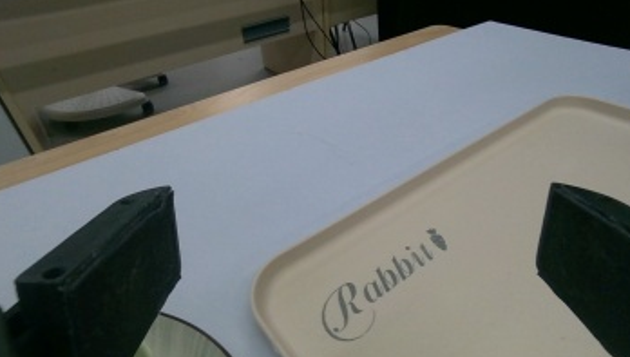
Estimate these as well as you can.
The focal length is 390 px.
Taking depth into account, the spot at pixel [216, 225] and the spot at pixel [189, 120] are 0.221 meters apart.
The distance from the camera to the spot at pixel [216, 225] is 0.284 meters.
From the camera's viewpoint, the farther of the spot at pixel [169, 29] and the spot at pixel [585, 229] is the spot at pixel [169, 29].
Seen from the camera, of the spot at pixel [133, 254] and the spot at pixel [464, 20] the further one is the spot at pixel [464, 20].
